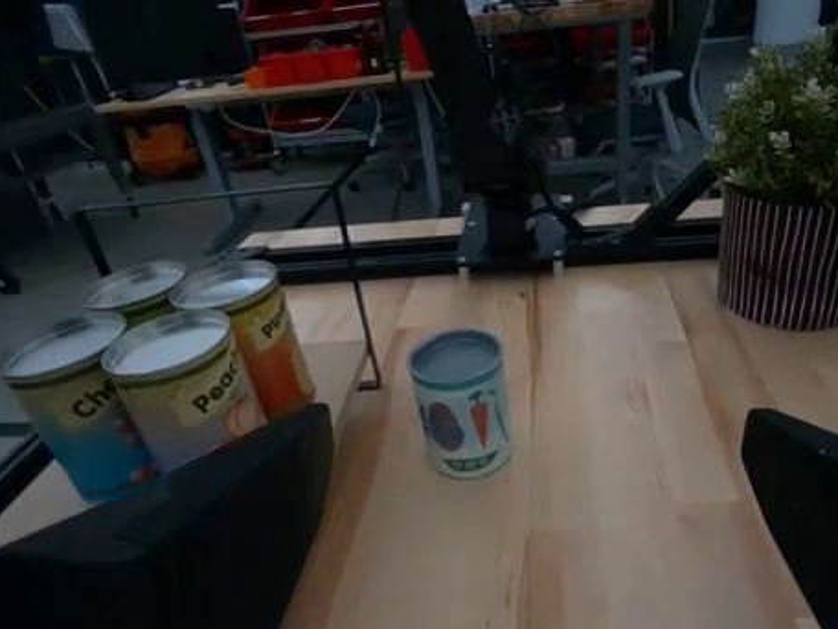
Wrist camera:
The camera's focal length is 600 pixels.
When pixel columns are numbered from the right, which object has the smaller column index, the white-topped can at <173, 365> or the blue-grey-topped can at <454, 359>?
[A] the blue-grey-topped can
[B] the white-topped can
A
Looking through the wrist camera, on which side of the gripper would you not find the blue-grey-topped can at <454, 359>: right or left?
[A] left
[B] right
B
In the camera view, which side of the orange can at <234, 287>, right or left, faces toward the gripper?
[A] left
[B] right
B
